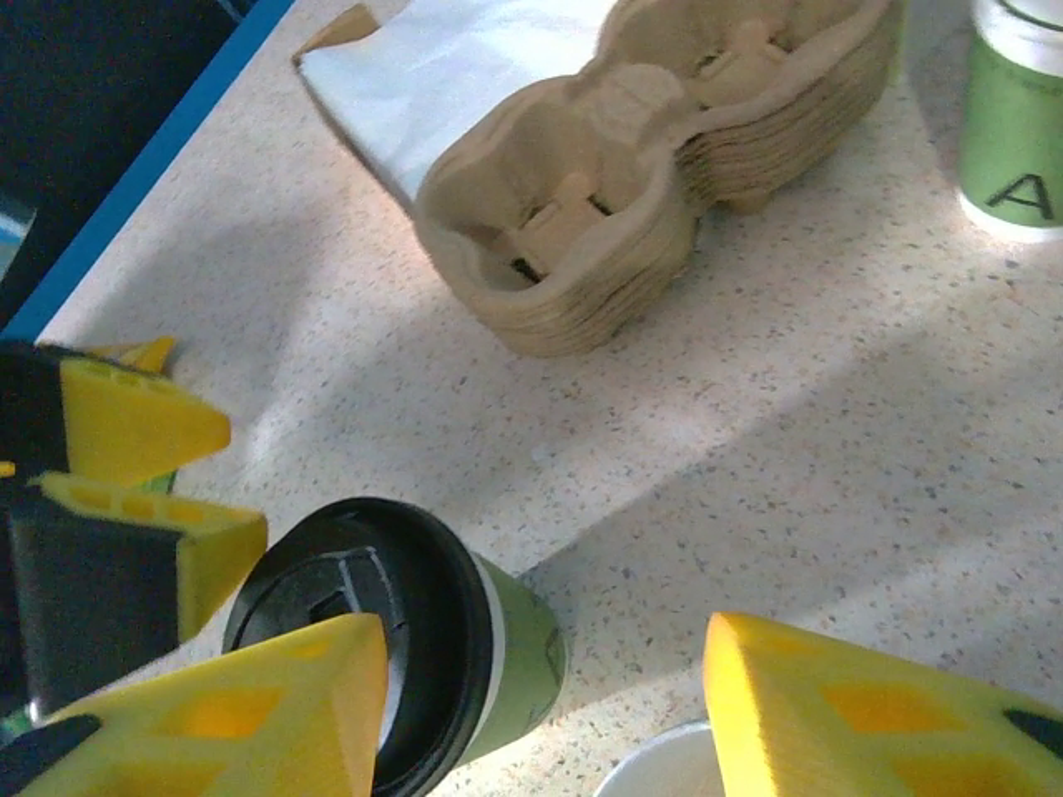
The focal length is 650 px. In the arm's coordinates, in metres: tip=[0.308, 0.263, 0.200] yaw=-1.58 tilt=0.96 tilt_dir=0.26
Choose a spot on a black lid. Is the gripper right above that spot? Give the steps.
Black lid: at (382, 557)
Going straight down, the gripper lands at: (712, 692)
Error right in the image ≈ -0.064 m
Error up in the image ≈ 0.030 m
Image right, in the arm's axes = (cos(yaw), sin(yaw)) = (cos(-1.58), sin(-1.58)) = (-0.009, -1.000)
Image up, in the arm's axes = (-sin(yaw), cos(yaw)) = (1.000, -0.009)
Move = error right * image right + error up * image up = -0.064 * (-0.009, -1.000) + 0.030 * (1.000, -0.009) = (0.031, 0.064) m
Goal = tip + move = (0.308, 0.263) + (0.031, 0.064) = (0.339, 0.327) m
Length of the move = sqrt(0.031^2 + 0.064^2) = 0.071 m
Lined up (within 0.02 m)? 0.071 >= 0.02, so no
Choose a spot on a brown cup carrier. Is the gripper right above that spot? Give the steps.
Brown cup carrier: at (555, 220)
Going straight down, the gripper lands at: (712, 692)
Error right in the image ≈ -0.042 m
Error up in the image ≈ 0.207 m
Image right, in the arm's axes = (cos(yaw), sin(yaw)) = (cos(-1.58), sin(-1.58)) = (-0.009, -1.000)
Image up, in the arm's axes = (-sin(yaw), cos(yaw)) = (1.000, -0.009)
Move = error right * image right + error up * image up = -0.042 * (-0.009, -1.000) + 0.207 * (1.000, -0.009) = (0.207, 0.040) m
Goal = tip + move = (0.308, 0.263) + (0.207, 0.040) = (0.515, 0.303) m
Length of the move = sqrt(0.207^2 + 0.040^2) = 0.211 m
Lined up (within 0.02 m)? 0.211 >= 0.02, so no
